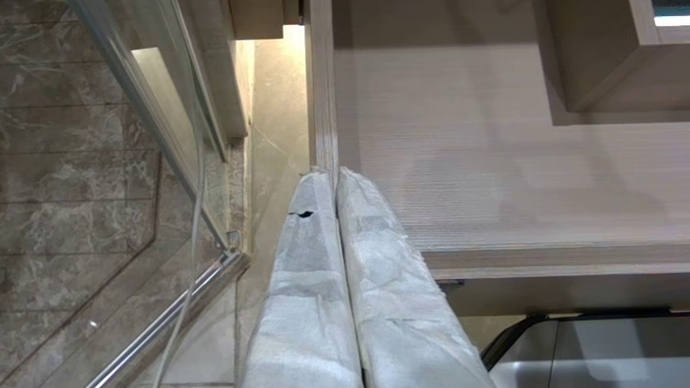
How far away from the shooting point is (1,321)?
64.7 cm

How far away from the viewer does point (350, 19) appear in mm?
587

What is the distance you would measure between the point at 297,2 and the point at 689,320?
1.650 ft

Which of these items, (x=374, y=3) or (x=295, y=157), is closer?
(x=374, y=3)

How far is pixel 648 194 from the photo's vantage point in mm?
550

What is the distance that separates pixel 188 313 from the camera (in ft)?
2.247

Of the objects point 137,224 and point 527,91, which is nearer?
point 527,91

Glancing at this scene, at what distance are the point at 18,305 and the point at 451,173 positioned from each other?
0.586 m

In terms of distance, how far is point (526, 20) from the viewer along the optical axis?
0.607 meters

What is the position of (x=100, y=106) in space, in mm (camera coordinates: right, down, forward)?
(-386, -137, 788)

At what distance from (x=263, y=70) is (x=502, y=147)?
46.0cm

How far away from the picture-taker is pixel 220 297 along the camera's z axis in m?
0.725

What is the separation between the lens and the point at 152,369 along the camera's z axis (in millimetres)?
668

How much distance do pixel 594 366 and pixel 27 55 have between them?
889mm

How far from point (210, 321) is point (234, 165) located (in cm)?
22.7

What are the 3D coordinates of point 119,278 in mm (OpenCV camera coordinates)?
(-316, 118, 691)

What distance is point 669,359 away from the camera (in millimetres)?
513

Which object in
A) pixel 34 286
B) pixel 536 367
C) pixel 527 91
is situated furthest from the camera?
pixel 34 286

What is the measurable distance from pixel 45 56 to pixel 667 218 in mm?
874

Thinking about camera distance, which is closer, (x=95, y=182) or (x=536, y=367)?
(x=536, y=367)

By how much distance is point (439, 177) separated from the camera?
0.533 meters

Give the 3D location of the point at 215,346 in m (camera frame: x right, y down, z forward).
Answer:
(-0.181, 0.210, 0.696)

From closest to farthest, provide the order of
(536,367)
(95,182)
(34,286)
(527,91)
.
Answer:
1. (536,367)
2. (527,91)
3. (34,286)
4. (95,182)
